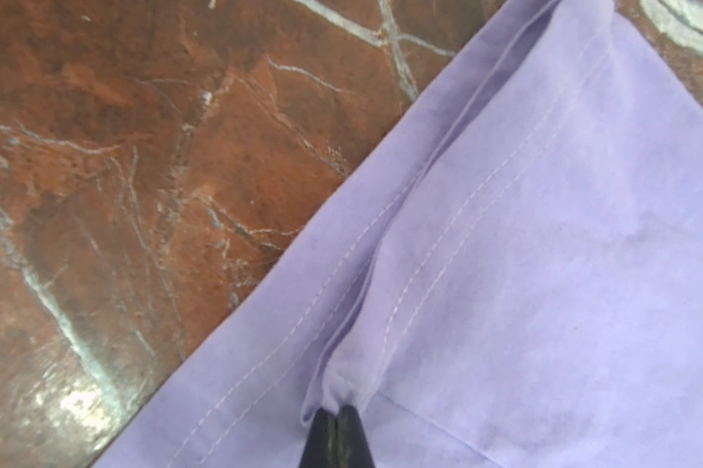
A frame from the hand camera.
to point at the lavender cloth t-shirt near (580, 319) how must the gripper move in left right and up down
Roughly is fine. Right: 73mm and up: 15mm.
